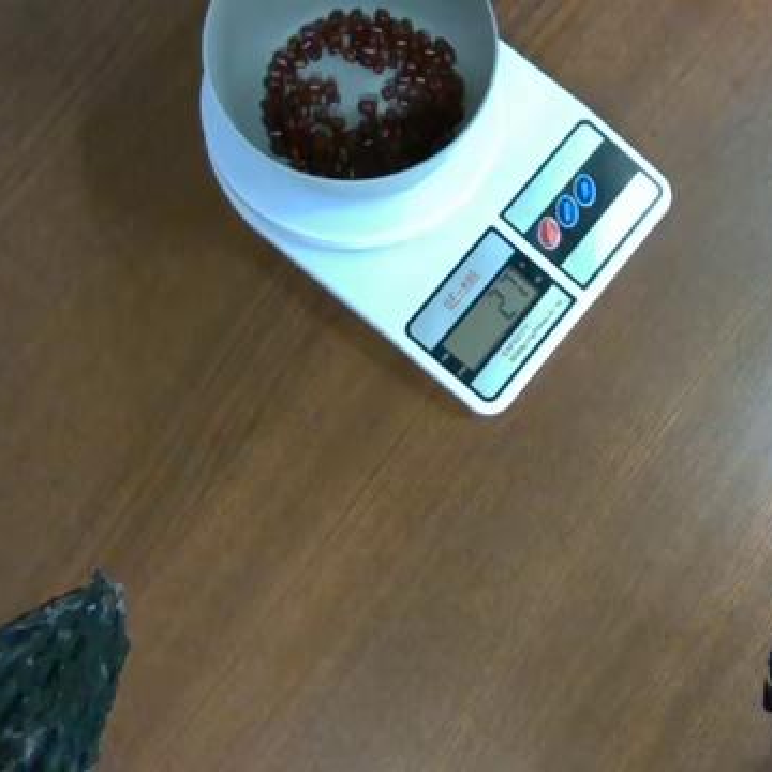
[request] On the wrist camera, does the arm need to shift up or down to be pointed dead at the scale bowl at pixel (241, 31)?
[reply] up
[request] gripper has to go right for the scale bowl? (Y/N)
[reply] N
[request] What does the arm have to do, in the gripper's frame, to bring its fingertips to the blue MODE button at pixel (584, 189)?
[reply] right by 62mm / up by 8mm / forward by 285mm
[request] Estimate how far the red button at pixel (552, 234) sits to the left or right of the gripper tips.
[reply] right by 45mm
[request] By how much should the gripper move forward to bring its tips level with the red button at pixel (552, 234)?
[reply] roughly 272mm
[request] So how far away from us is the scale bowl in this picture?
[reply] roughly 300mm
